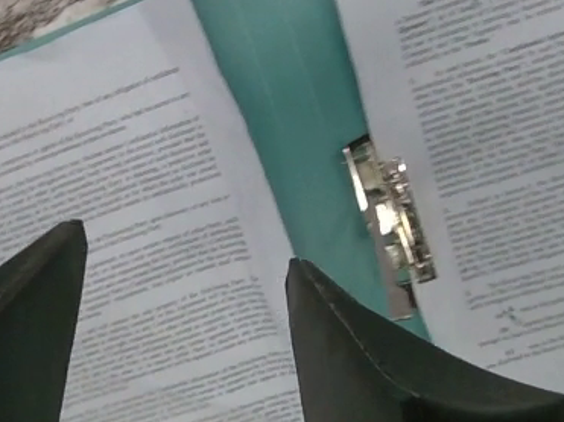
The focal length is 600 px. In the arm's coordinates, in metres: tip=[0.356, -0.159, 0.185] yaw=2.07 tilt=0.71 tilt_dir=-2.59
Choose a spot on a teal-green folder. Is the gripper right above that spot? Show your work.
Teal-green folder: pixel (266, 5)
Going straight down, the gripper lands at: (210, 179)
Offset right in the image ≈ 0.028 m
Offset up in the image ≈ 0.087 m
Image right, in the arm's axes = (cos(yaw), sin(yaw)) = (cos(2.07), sin(2.07)) = (-0.479, 0.878)
Image up, in the arm's axes = (-sin(yaw), cos(yaw)) = (-0.878, -0.479)
Move = offset right * image right + offset up * image up = 0.028 * (-0.479, 0.878) + 0.087 * (-0.878, -0.479) = (-0.090, -0.017) m
New position = tip + move = (0.356, -0.159) + (-0.090, -0.017) = (0.266, -0.176) m
Distance to move = sqrt((-0.090)^2 + (-0.017)^2) = 0.092 m
Lined up (within 0.02 m)? 0.092 >= 0.02, so no
